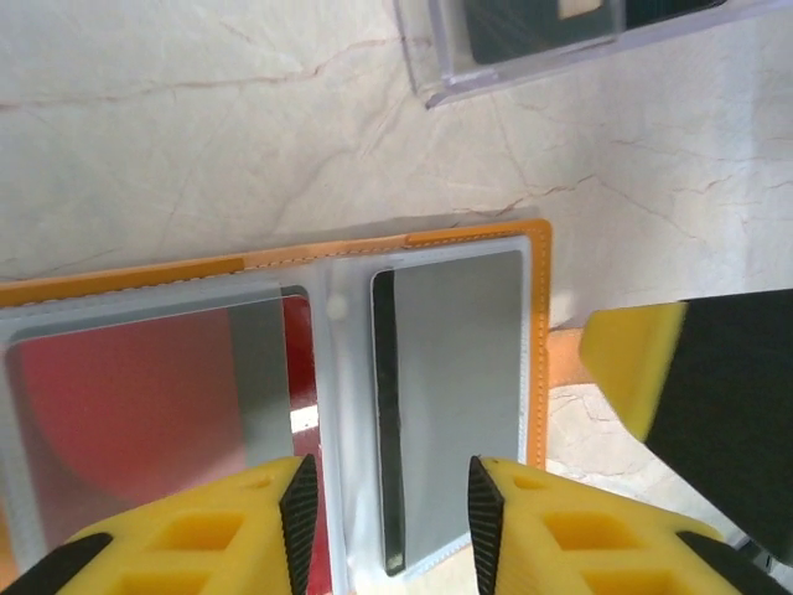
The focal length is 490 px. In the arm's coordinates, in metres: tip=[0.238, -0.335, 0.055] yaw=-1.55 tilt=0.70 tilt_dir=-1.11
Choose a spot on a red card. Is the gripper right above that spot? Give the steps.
Red card: at (138, 398)
Going straight down, the gripper lands at: (324, 434)
Error right in the image: about -0.038 m
Error up in the image: about 0.017 m
Image right, in the arm's axes = (cos(yaw), sin(yaw)) = (cos(-1.55), sin(-1.55)) = (0.021, -1.000)
Image up, in the arm's axes = (-sin(yaw), cos(yaw)) = (1.000, 0.021)
Move = error right * image right + error up * image up = -0.038 * (0.021, -1.000) + 0.017 * (1.000, 0.021) = (0.016, 0.038) m
Target = tip + move = (0.238, -0.335) + (0.016, 0.038) = (0.254, -0.297) m
Distance to move = sqrt(0.016^2 + 0.038^2) = 0.041 m
Lined up (within 0.02 m)? 0.041 >= 0.02, so no
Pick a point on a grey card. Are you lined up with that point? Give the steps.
Grey card: at (465, 372)
Going straight down, the gripper lands at: (324, 434)
Error right in the image: about 0.045 m
Error up in the image: about 0.006 m
Image right, in the arm's axes = (cos(yaw), sin(yaw)) = (cos(-1.55), sin(-1.55)) = (0.021, -1.000)
Image up, in the arm's axes = (-sin(yaw), cos(yaw)) = (1.000, 0.021)
Move = error right * image right + error up * image up = 0.045 * (0.021, -1.000) + 0.006 * (1.000, 0.021) = (0.007, -0.045) m
Target = tip + move = (0.238, -0.335) + (0.007, -0.045) = (0.245, -0.380) m
Distance to move = sqrt(0.007^2 + (-0.045)^2) = 0.046 m
Lined up (within 0.02 m)? 0.046 >= 0.02, so no
